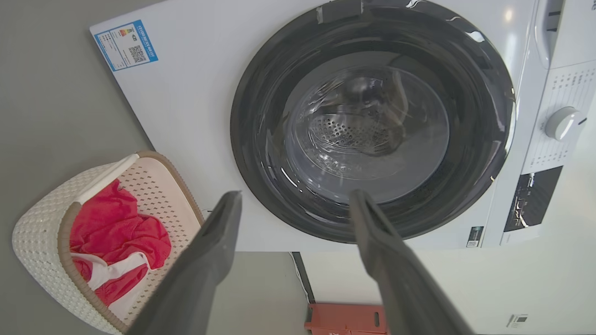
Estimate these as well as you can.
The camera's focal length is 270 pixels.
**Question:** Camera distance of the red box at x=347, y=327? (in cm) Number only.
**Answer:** 166.2

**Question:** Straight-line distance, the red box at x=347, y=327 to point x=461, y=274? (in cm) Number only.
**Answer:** 75.6

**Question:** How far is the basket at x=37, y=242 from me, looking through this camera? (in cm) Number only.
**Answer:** 33.4

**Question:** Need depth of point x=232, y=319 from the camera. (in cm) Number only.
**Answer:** 90.1

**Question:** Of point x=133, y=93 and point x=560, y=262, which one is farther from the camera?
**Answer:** point x=560, y=262

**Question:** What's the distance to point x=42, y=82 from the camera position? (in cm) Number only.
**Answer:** 42.4

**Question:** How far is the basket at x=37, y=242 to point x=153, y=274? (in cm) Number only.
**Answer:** 26.2

